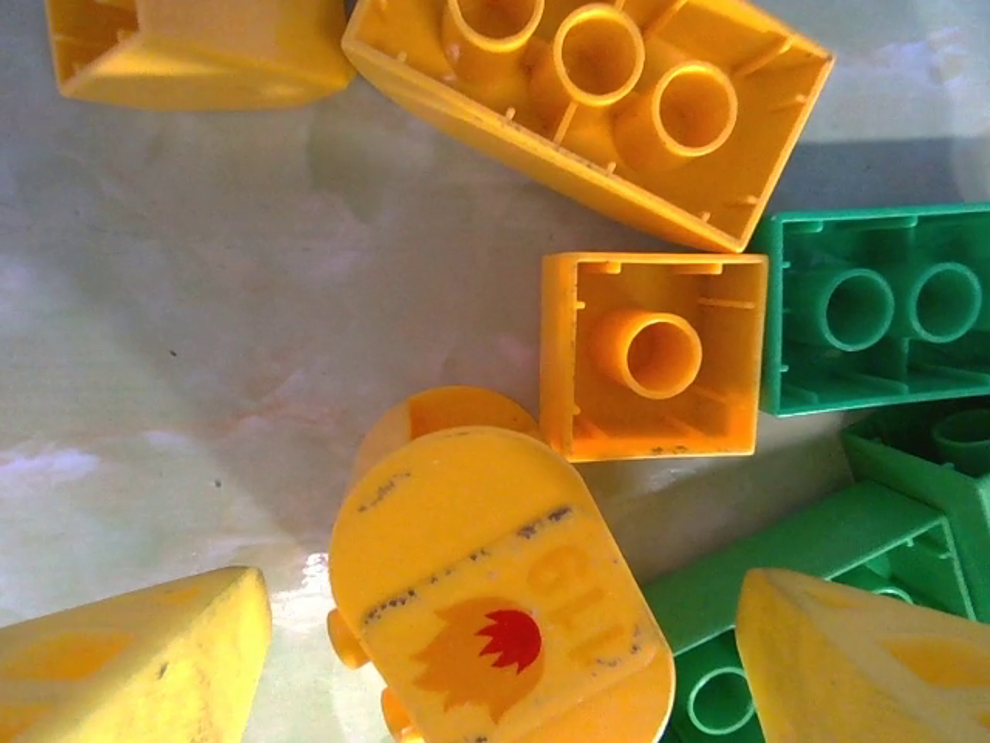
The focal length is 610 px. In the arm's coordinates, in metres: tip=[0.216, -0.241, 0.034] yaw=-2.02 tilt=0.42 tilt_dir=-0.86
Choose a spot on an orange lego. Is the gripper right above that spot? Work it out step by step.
Orange lego: pixel (652, 336)
Where the gripper would land: (501, 561)
Gap right in the image ≈ 0.026 m
Gap up in the image ≈ 0.035 m
Image right, in the arm's axes = (cos(yaw), sin(yaw)) = (cos(-2.02), sin(-2.02)) = (-0.434, -0.901)
Image up, in the arm's axes = (-sin(yaw), cos(yaw)) = (0.901, -0.434)
Move = gap right × image right + gap up × image up = 0.026 × (-0.434, -0.901) + 0.035 × (0.901, -0.434) = (0.020, -0.039) m
Goal = tip + move = (0.216, -0.241) + (0.020, -0.039) = (0.236, -0.280) m
Distance to move = √(0.020² + (-0.039)²) = 0.044 m
Lined up (within 0.02 m)? 0.044 ≥ 0.02, so no
